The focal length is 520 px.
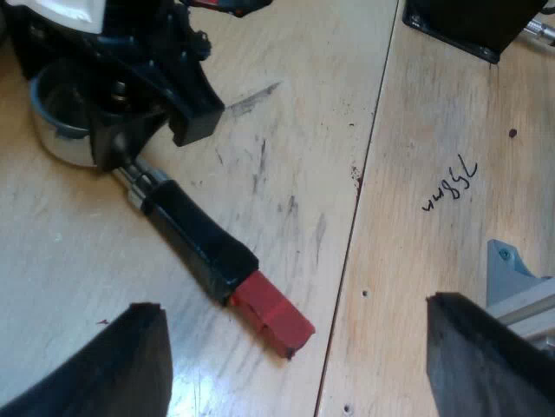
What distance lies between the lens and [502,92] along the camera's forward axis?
45.3cm

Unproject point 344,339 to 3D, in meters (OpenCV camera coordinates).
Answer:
(0.036, 0.070, 0.312)

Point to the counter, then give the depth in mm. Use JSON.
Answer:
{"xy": [416, 261], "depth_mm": 352}

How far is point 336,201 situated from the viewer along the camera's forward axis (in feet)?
1.161

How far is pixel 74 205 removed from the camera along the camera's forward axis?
0.299 meters

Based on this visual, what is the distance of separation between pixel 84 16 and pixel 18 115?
0.136 m

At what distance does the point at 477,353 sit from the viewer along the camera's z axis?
9.3cm

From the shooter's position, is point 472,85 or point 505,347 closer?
point 505,347

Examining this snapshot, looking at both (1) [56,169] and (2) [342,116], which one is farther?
(2) [342,116]

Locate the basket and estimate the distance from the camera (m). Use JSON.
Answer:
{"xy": [56, 113], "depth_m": 0.287}

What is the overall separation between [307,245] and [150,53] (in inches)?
6.17

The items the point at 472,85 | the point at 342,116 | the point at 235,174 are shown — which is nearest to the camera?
the point at 235,174

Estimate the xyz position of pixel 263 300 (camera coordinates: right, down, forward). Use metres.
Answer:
(-0.012, 0.042, 0.284)

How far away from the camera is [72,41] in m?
0.229

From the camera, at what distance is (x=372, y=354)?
314mm

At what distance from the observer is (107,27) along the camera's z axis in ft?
0.708

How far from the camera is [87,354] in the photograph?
9.2 cm

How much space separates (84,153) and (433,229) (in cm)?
23.1

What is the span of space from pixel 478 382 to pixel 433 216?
29.0cm
